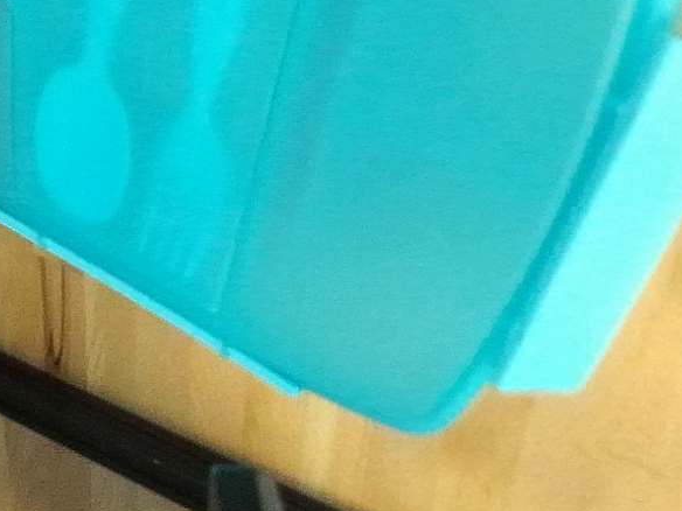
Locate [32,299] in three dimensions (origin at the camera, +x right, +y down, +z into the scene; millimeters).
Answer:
(-140, 19, 547)

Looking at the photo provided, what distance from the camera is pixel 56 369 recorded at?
0.56 metres

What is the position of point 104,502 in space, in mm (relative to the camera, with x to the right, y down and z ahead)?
(-116, 121, 591)

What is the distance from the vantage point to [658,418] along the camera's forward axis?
0.41 meters

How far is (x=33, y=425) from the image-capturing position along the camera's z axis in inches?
21.88

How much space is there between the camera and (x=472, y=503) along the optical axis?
46.9 cm

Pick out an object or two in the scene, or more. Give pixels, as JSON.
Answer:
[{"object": "lunch box", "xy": [399, 71]}]

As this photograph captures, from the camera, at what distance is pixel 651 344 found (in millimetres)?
405

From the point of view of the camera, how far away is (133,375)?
0.54 m

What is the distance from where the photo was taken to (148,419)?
0.54 meters

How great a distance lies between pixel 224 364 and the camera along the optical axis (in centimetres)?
50.2
